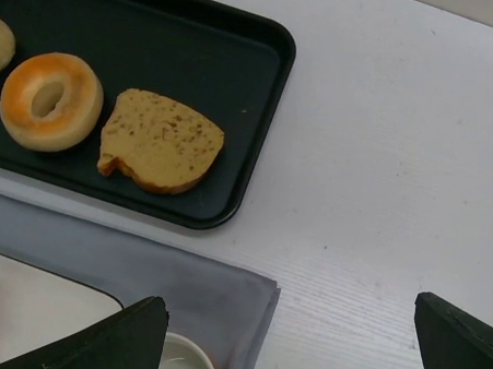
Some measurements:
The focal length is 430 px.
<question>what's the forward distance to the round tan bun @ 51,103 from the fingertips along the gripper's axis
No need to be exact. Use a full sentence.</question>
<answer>Depth-wise, along the approach, the round tan bun @ 51,103 lies in front of the fingers by 28 centimetres.</answer>
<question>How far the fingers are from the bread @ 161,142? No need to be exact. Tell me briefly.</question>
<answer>The bread @ 161,142 sits 31 centimetres from the gripper's fingertips.</answer>
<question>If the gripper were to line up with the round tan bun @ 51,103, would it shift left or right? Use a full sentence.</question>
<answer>Relative to the gripper, the round tan bun @ 51,103 is on the left.</answer>
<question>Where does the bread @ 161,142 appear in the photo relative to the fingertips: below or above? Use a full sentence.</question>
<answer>In the photo, the bread @ 161,142 is above the fingertips.</answer>
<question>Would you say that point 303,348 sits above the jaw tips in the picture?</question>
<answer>No.</answer>
